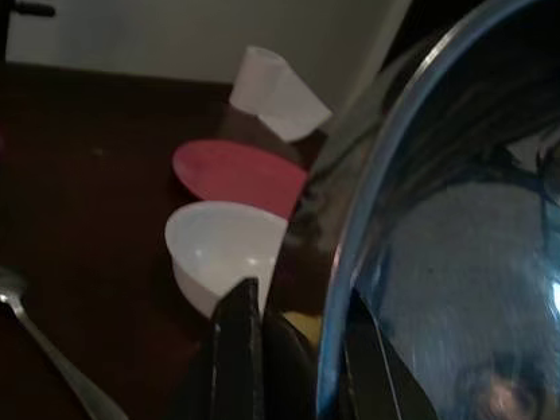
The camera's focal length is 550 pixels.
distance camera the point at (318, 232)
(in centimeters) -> Looks like 8.1cm.
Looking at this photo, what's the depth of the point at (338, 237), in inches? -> It's about 3.0in away.
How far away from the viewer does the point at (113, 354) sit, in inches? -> It's about 14.0in away.
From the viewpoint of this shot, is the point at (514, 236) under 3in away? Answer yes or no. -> No.
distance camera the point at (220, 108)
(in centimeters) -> It's about 86.6cm away.
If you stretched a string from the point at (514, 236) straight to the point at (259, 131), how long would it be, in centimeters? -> About 71.8cm apart.
